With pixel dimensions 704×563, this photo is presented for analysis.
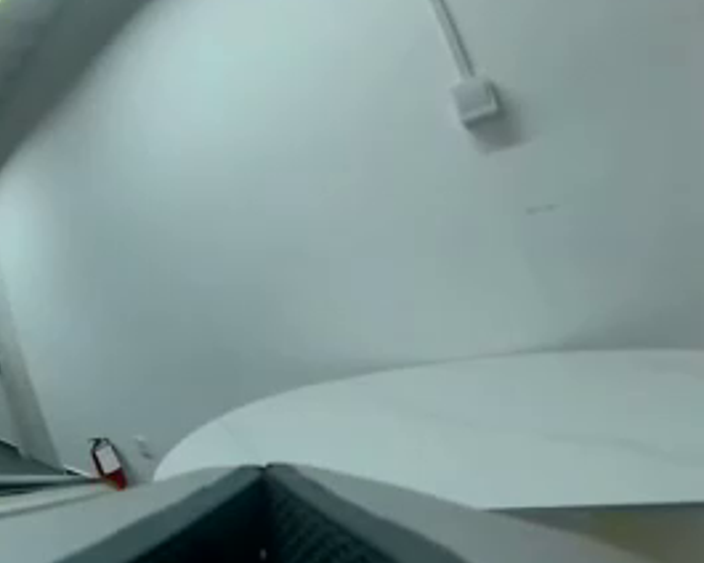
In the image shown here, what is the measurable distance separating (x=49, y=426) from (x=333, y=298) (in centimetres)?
261.8

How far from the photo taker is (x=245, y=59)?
1195 millimetres

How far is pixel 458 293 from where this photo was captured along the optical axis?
109.2cm

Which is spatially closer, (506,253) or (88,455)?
(506,253)

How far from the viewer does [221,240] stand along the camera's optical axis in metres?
1.366

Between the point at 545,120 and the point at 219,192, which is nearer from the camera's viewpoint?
the point at 545,120

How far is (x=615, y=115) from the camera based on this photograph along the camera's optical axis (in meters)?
0.862

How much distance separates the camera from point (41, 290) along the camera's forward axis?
79.28 inches

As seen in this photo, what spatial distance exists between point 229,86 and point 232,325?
85.9 cm

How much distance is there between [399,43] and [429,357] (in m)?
0.877

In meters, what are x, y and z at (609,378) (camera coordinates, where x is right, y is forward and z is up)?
(0.529, 0.773, -0.197)

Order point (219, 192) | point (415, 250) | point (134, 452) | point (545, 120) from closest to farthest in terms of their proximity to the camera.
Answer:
point (545, 120), point (415, 250), point (219, 192), point (134, 452)

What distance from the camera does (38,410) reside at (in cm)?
238.0

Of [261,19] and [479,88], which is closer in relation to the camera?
[479,88]

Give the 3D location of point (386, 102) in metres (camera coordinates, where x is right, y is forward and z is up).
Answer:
(0.107, 1.062, 0.493)

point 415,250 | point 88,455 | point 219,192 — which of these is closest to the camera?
point 415,250

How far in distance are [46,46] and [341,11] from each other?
5.907ft

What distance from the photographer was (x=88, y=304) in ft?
5.922

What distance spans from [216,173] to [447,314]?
0.898 m

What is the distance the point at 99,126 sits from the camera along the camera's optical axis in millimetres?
1538

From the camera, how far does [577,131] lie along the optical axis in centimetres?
90.4

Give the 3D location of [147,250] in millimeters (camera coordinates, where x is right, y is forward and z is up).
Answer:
(-855, 1536, 125)

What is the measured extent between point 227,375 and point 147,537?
1513 mm
